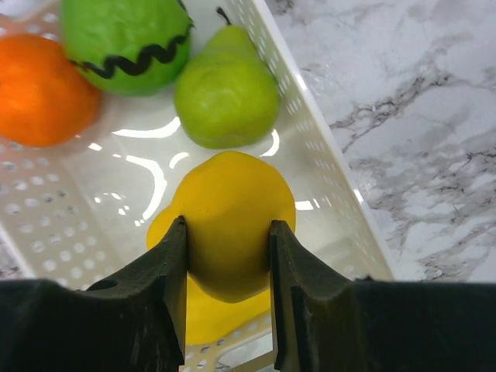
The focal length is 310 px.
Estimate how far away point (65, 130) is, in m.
0.210
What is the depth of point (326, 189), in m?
0.249
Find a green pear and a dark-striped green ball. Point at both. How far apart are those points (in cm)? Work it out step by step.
Green pear: pixel (225, 93), depth ≈ 18.3 cm
Dark-striped green ball: pixel (125, 39), depth ≈ 17.0 cm
Gap in the image plane ≈ 6.2 cm
Depth gap = 18.3 - 17.0 = 1.3 cm
Straight-line distance = sqrt(gap in the image plane^2 + depth gap^2) = sqrt(6.2^2 + 1.3^2) = 6.3 cm
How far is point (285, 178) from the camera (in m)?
0.254
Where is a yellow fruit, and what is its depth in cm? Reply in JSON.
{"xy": [229, 201], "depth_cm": 13.6}
